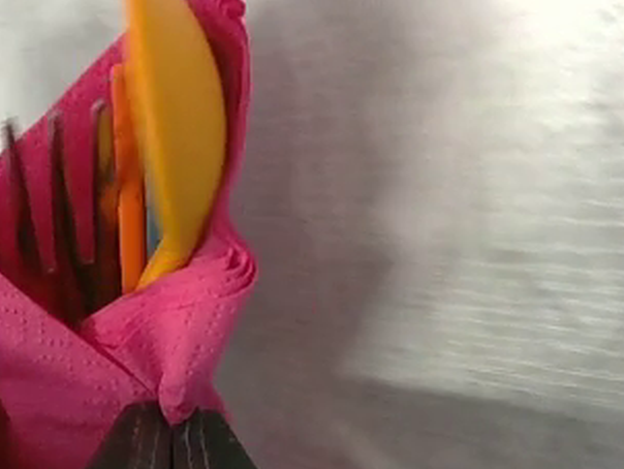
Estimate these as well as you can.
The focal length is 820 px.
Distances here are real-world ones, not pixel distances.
Between the point at (x=366, y=15) and the point at (x=393, y=79), the distance is 11 mm.
In camera coordinates, the point at (x=503, y=104) has a depth of 122 mm.
The estimated distance from the point at (x=503, y=104) to the point at (x=321, y=193) is 38 mm.
As the crow flies, the point at (x=437, y=213) to the point at (x=191, y=228) is 39 mm.
